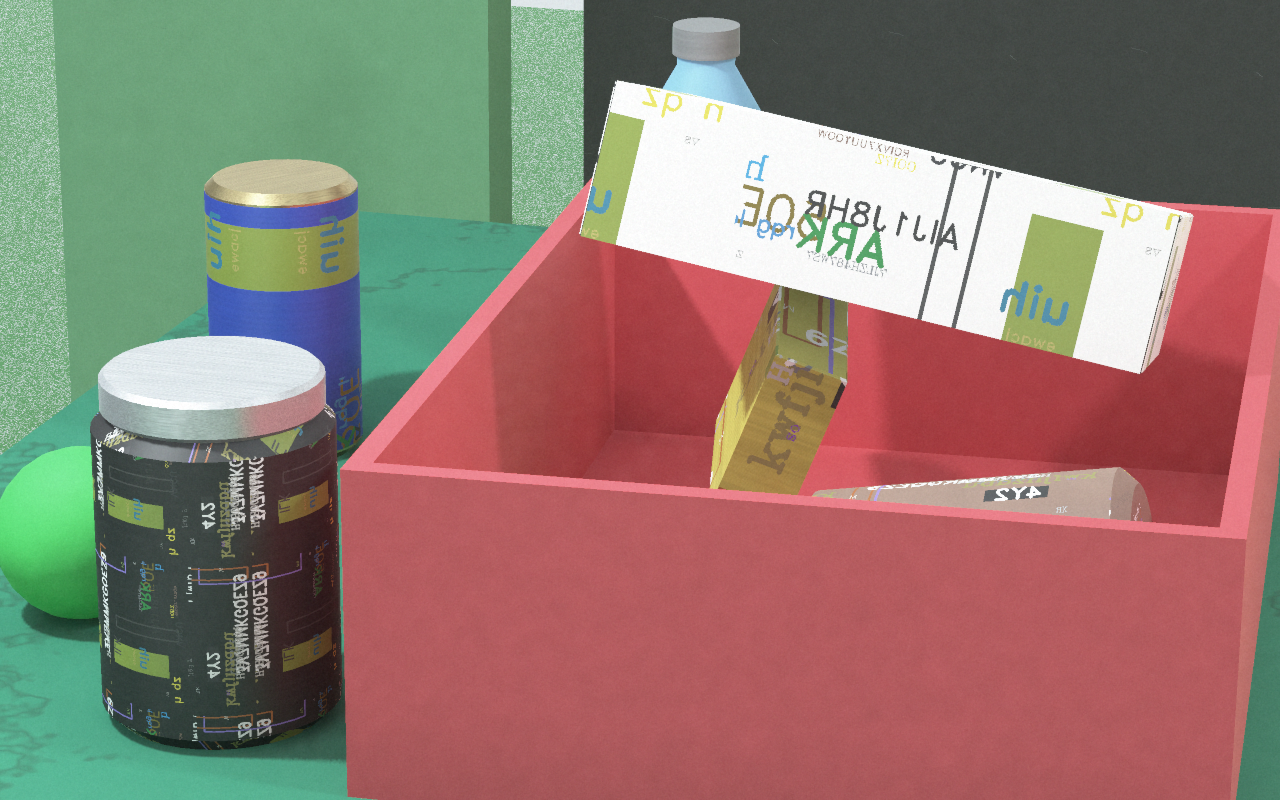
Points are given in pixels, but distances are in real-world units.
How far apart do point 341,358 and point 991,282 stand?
0.36 metres

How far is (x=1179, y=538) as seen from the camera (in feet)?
3.80

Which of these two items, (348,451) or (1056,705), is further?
(348,451)

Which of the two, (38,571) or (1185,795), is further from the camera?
(38,571)

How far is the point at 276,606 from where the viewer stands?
1272mm

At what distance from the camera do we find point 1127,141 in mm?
3438

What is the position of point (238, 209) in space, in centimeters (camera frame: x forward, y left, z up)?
(153.6, 17.0, 8.1)

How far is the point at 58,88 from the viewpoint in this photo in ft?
11.64

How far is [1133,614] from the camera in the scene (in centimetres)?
117.1

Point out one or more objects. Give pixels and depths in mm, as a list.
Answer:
- jar (217, 541): 1257 mm
- can (290, 269): 1541 mm

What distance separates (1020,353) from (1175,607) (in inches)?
15.90

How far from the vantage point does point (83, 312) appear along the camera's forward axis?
3.62m

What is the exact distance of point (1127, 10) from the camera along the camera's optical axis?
3.40 meters

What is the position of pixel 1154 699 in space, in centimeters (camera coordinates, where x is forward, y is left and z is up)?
(117.8, -16.7, -9.7)

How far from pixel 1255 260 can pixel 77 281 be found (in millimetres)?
2237

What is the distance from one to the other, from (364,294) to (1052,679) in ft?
2.31

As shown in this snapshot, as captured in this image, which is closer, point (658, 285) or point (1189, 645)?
point (1189, 645)

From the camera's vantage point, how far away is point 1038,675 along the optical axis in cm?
118.4
